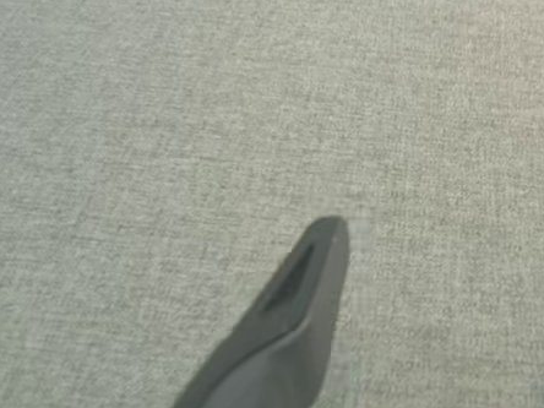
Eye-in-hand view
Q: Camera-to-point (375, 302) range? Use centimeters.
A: 14.0 centimeters
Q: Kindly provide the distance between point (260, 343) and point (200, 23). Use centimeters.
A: 16.2 centimeters
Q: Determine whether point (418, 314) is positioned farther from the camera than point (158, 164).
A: no
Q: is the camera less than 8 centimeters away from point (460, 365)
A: no
